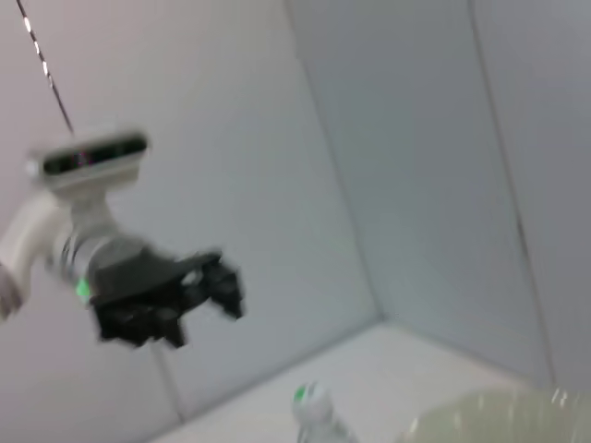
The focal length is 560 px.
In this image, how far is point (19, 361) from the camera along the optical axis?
795 mm

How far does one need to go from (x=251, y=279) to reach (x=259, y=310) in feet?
0.182

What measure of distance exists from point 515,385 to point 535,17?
432 mm

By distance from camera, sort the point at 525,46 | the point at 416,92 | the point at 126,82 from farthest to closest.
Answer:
the point at 126,82 → the point at 416,92 → the point at 525,46

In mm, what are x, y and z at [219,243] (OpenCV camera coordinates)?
(-133, 32, 893)

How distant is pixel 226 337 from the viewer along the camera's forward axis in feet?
2.982

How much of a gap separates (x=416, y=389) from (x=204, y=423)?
1.071ft

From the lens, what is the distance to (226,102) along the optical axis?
0.880 m

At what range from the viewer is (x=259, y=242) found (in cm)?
91.9

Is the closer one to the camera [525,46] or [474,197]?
[525,46]

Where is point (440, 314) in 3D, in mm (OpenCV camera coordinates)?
(202, 134, 824)

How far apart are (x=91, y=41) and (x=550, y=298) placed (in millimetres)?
686

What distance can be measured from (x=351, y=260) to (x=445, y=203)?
302 millimetres

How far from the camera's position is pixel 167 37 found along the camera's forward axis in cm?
83.8

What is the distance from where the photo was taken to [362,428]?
70.6cm

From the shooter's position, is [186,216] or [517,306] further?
[186,216]

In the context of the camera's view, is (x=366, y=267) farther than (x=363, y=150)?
Yes

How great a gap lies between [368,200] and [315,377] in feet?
0.955

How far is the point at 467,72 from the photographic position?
0.598 m

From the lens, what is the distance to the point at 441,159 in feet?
2.267

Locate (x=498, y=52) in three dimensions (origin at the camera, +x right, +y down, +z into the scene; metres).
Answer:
(0.191, -0.167, 0.551)

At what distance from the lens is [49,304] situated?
0.805 m

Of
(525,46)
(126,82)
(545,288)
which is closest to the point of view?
(525,46)
